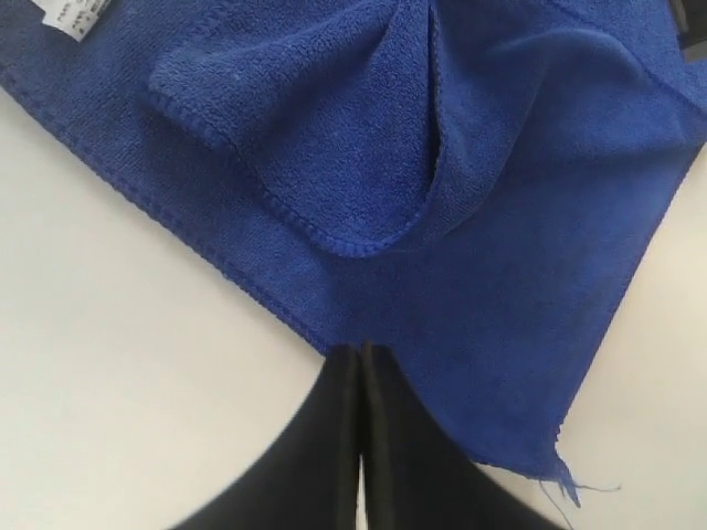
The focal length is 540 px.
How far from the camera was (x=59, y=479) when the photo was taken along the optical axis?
0.182 m

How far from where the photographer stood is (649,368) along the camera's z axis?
0.301 meters

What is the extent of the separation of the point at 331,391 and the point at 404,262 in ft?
0.469

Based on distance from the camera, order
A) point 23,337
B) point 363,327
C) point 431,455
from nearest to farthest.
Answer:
point 431,455
point 23,337
point 363,327

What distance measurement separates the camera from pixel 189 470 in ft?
0.654

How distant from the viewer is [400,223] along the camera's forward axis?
0.747ft

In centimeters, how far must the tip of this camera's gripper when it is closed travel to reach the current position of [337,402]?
3.0

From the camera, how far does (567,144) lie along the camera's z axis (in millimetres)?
275

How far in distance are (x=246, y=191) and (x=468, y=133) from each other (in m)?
0.101

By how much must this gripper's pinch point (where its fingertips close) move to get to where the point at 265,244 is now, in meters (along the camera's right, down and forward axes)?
(-0.034, -0.030, 0.085)

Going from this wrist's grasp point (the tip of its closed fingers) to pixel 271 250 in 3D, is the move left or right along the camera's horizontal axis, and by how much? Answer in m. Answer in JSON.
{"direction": "left", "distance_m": 0.032}

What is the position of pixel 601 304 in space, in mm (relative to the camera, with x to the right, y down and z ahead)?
(130, 33, 285)

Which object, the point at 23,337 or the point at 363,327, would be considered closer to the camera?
the point at 23,337

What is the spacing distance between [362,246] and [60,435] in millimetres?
124

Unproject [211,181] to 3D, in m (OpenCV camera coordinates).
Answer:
(-0.051, -0.022, 0.200)

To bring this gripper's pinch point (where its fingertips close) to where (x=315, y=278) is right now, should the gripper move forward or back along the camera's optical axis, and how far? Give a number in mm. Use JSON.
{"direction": "forward", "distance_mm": 95}

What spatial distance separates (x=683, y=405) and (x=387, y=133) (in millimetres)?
237

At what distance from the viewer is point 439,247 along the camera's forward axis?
0.240 m

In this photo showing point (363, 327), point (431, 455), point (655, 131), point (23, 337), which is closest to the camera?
point (431, 455)

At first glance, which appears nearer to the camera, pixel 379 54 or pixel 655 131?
pixel 379 54

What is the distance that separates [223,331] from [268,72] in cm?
9.9

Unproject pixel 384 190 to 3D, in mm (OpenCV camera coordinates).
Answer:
(14, -21, 225)

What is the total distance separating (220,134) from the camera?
0.643ft

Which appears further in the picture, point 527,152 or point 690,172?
point 690,172

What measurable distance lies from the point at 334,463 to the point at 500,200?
20.4cm

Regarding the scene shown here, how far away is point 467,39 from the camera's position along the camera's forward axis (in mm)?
248

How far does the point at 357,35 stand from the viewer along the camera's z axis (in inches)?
8.69
